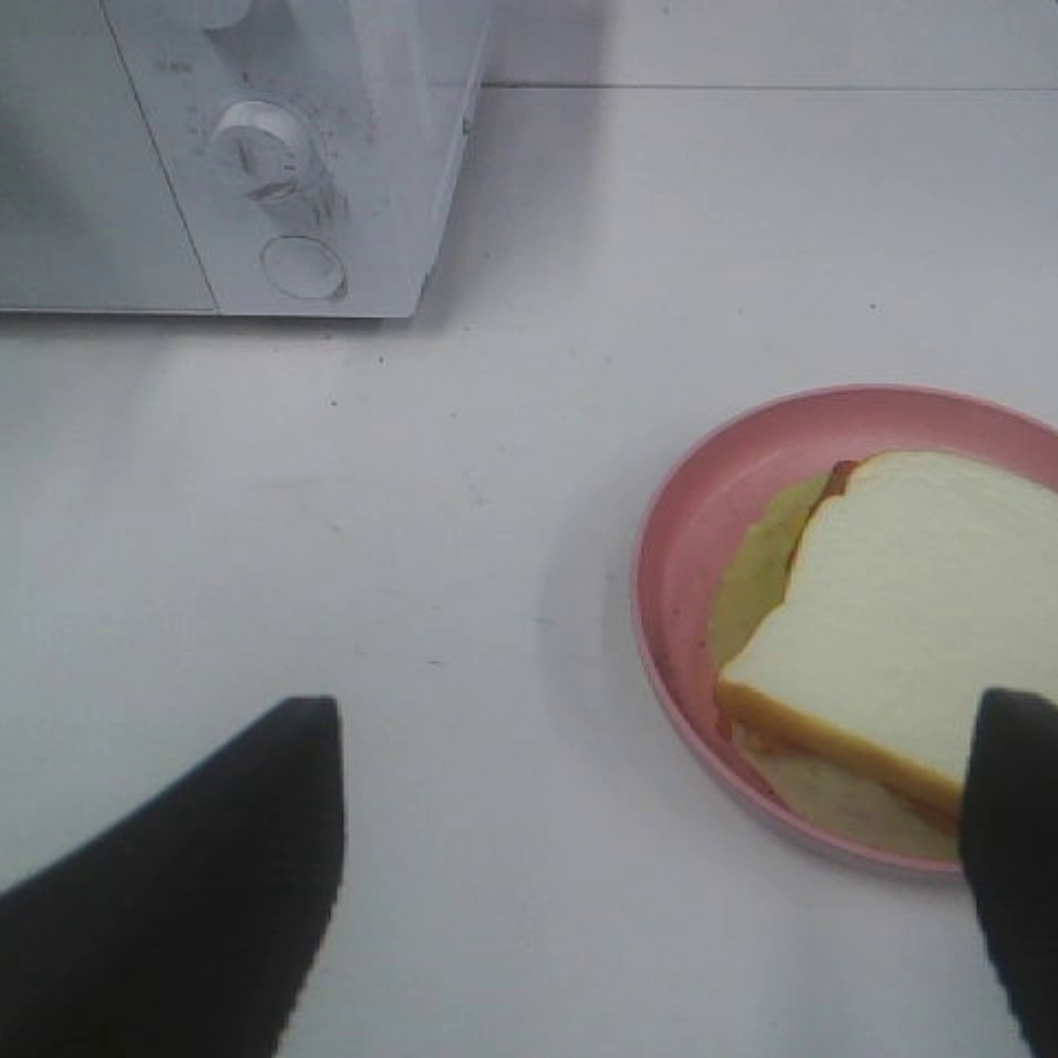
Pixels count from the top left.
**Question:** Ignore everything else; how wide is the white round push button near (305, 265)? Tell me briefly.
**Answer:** Around 36 millimeters across.

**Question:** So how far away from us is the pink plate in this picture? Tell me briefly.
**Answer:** Close to 464 millimeters.

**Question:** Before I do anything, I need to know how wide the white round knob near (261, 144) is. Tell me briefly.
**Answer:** 38 millimeters

